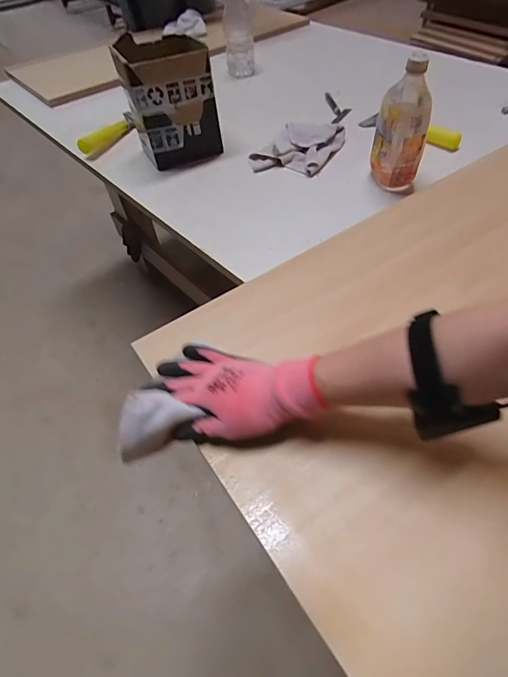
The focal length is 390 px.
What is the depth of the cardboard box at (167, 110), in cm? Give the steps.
Edge pixels: (126, 32), (168, 170)
Actual span ≈ 27.6 cm
Apparent span = √((168 − 126)² + (170 − 32)²) = 144 px
Depth = focal length × actual span ÷ apparent span = 390 × 27.6 ÷ 144 = 74.8 cm
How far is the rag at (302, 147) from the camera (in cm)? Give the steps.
Edge pixels: (250, 154), (333, 156)
Actual span ≈ 16.4 cm
Apparent span = √((333 − 250)² + (156 − 154)²) = 83 px
Depth = focal length × actual span ÷ apparent span = 390 × 16.4 ÷ 83 = 77.1 cm
